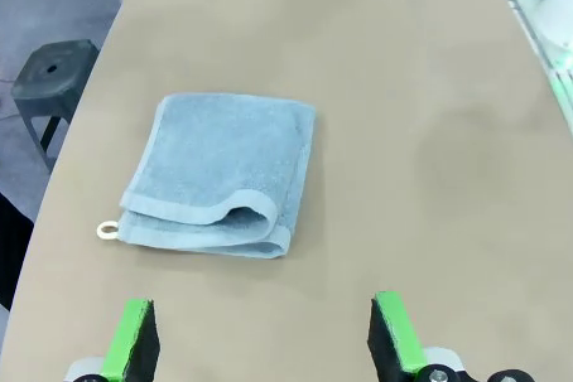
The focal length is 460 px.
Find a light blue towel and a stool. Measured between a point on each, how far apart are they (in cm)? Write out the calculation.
Light blue towel: pixel (216, 187), depth ~ 44.4 cm
Stool: pixel (47, 88), depth ~ 128.1 cm
Offset in the image plane ~ 68.8 cm
Depth offset = 128.1 - 44.4 = 83.7 cm
Distance = sqrt(offset in the image plane**2 + depth offset**2) = sqrt(68.8**2 + 83.7**2) = 108.3 cm
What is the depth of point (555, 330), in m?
0.335
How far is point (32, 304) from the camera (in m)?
0.405
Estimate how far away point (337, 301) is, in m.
0.379
